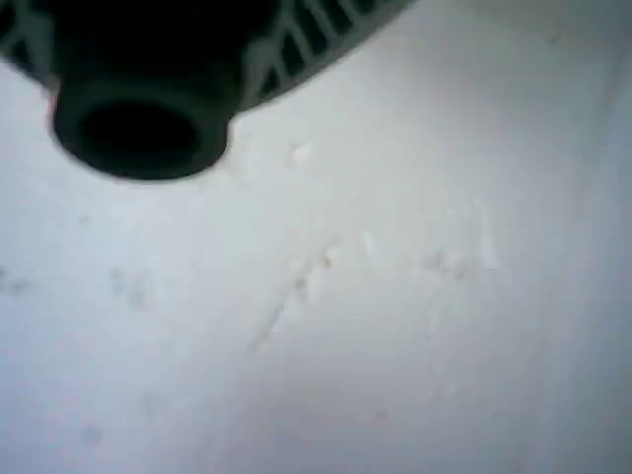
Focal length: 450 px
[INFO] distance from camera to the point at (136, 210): 21 cm
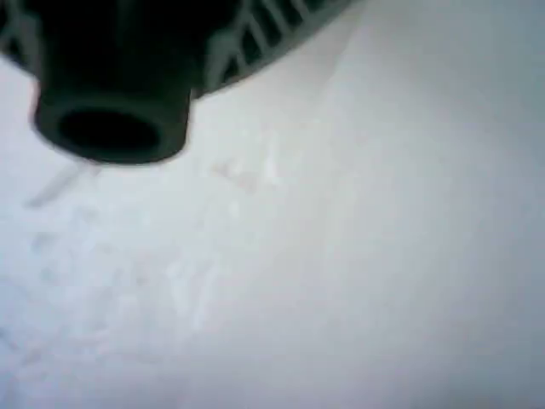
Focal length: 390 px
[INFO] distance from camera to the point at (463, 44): 18 cm
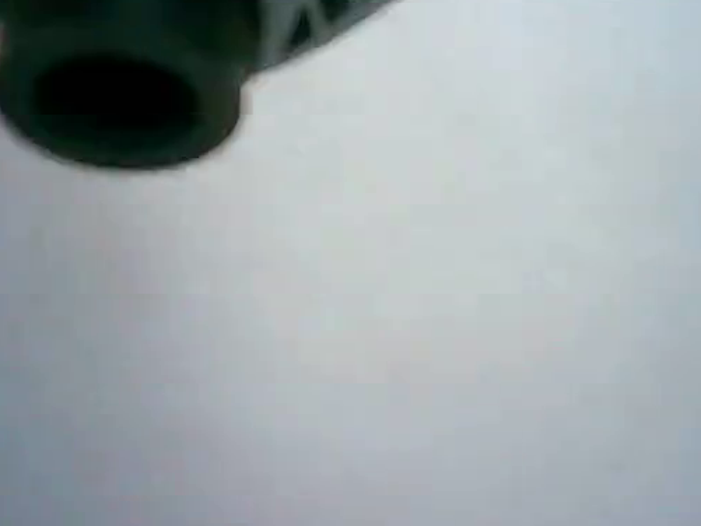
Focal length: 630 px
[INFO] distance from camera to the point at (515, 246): 18 cm
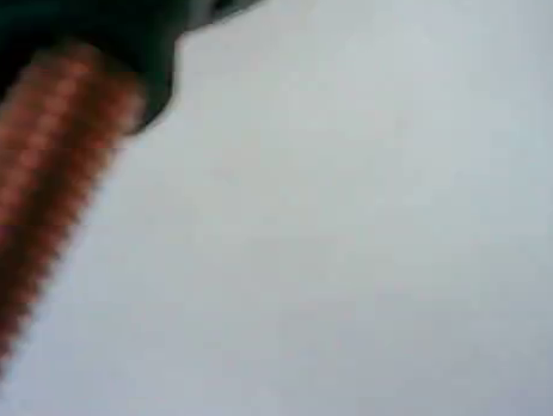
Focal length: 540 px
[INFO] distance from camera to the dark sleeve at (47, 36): 5 cm
